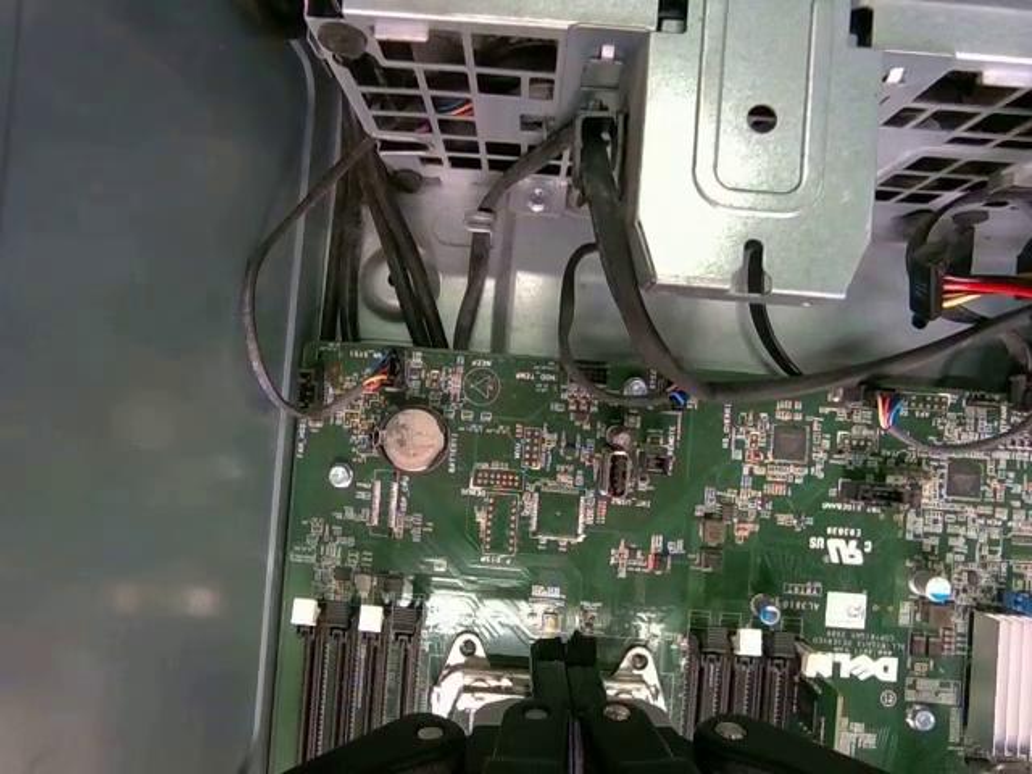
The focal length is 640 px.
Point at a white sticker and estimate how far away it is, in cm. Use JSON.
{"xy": [844, 608], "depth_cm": 20.7}
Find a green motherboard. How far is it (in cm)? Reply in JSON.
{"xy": [486, 500], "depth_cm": 21.0}
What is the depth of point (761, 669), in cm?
20.1
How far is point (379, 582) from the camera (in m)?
0.209
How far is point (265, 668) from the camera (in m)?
0.203
